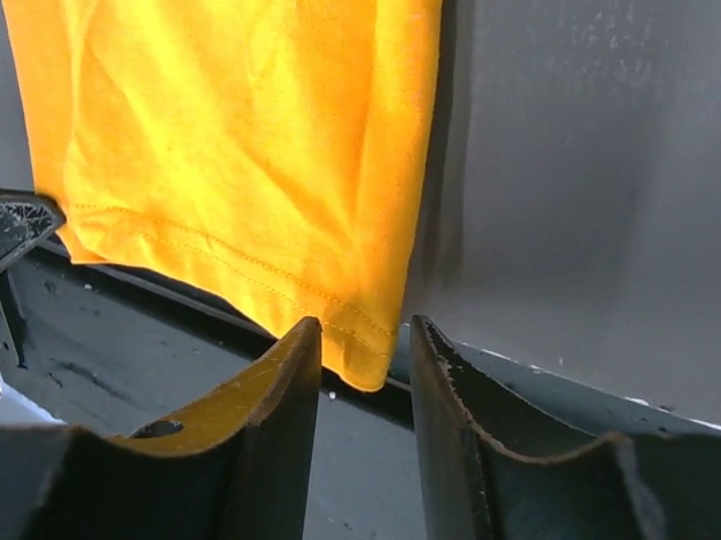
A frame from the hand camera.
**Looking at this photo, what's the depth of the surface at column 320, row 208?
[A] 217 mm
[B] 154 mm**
B

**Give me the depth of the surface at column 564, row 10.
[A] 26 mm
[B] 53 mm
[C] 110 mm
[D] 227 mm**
C

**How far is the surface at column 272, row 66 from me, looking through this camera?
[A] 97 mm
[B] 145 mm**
B

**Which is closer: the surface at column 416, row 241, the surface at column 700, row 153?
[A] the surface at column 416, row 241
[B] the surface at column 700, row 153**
B

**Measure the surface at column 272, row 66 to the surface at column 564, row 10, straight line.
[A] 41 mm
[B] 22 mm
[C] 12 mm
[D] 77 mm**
D

